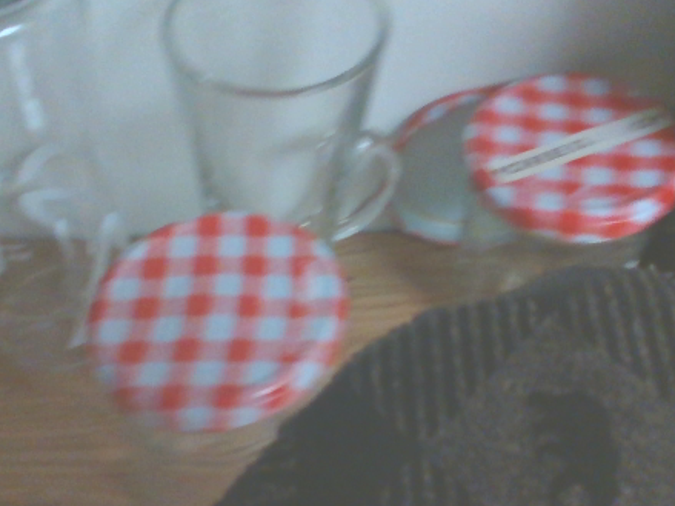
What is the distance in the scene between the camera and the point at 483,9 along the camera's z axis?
40.4 centimetres

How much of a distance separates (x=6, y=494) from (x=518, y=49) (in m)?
0.289

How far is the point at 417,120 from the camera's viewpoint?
1.446 ft

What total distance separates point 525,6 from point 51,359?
0.255 m

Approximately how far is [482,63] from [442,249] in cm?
9.5

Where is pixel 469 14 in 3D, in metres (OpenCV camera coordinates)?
(0.057, -0.102, 0.406)

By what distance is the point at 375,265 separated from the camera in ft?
1.507

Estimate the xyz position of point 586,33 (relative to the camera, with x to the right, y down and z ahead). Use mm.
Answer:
(111, -98, 422)

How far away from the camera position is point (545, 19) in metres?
0.413

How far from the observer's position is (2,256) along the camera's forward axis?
0.361 meters

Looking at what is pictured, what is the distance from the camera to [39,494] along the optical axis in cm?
37.2

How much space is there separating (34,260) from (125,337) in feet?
0.334

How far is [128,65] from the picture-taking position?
1.319 feet

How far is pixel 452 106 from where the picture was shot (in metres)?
0.435

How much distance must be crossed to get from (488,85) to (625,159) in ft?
0.344

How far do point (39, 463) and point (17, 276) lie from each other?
0.078m

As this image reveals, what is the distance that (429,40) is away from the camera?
41.3 centimetres

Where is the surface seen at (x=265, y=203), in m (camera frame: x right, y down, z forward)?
(-0.027, -0.019, 0.354)
